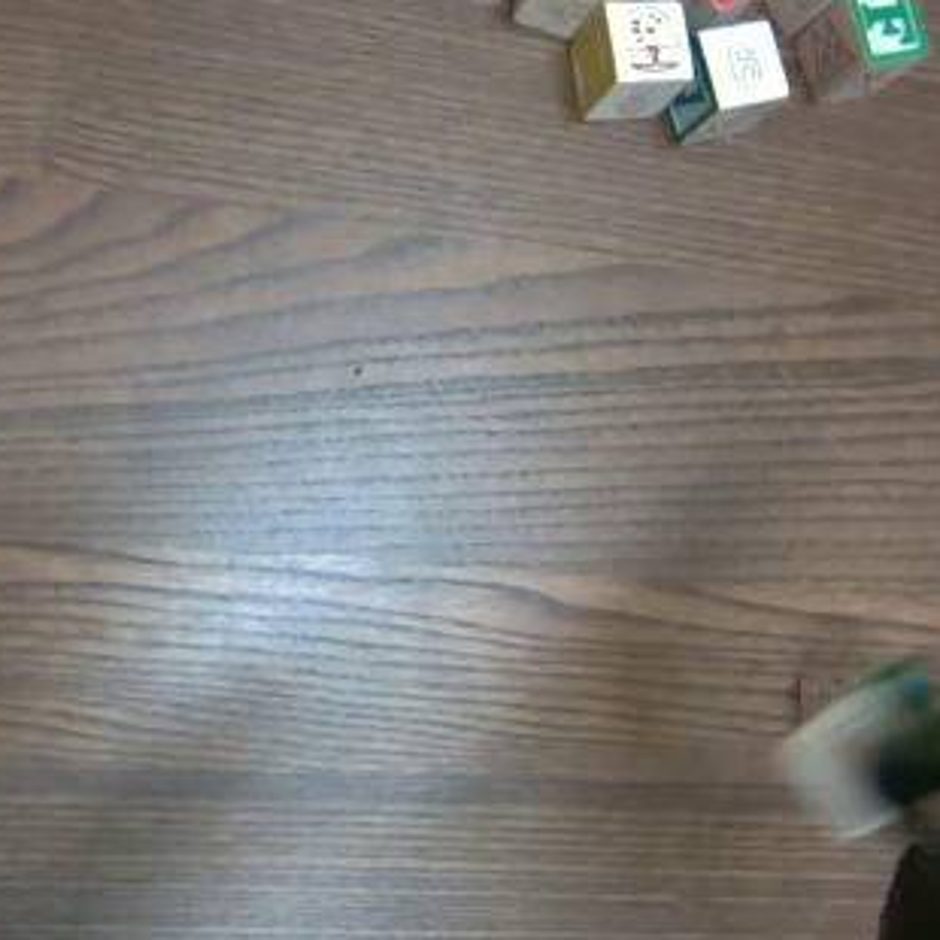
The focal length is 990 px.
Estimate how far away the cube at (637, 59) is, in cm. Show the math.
Actual size ≈ 4.0 cm
Endpoints: (575, 65), (689, 55)
Size in pixels = √((689 - 575)² + (65 - 55)²) = 114 px
Distance = focal length × actual size / size in pixels = 990 × 4.0 / 114 = 34.7 cm
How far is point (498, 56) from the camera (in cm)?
36.5
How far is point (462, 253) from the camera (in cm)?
35.6
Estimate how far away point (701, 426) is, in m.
0.37
